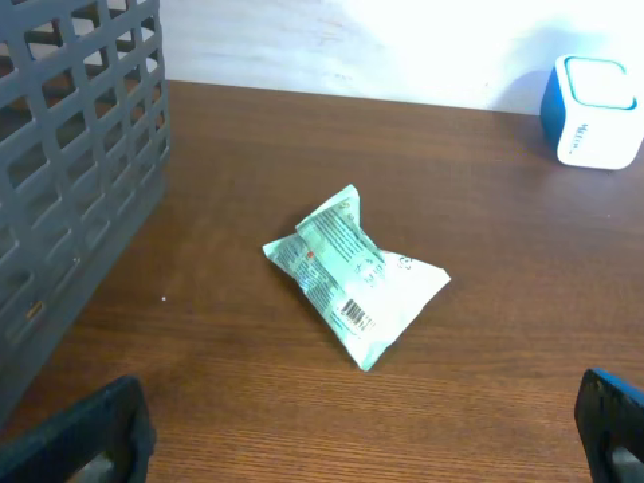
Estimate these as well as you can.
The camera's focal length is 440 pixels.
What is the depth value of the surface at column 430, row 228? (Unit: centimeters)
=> 38.1 centimetres
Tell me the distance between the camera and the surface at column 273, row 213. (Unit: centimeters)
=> 39.3 centimetres
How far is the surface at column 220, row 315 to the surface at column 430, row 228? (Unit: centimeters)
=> 19.2 centimetres
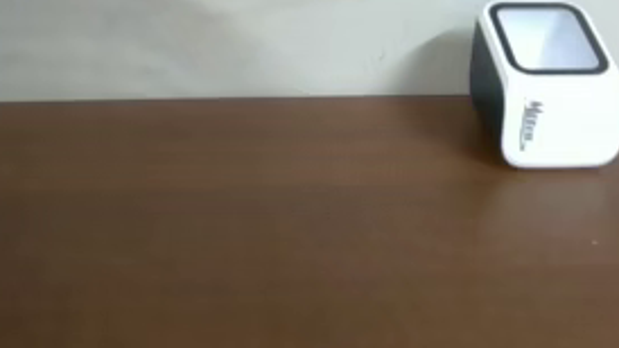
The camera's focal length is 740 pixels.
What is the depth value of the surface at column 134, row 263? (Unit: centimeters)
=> 41.7 centimetres
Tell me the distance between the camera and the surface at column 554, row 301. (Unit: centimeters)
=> 39.7 centimetres
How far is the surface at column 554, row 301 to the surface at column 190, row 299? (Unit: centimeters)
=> 19.6 centimetres
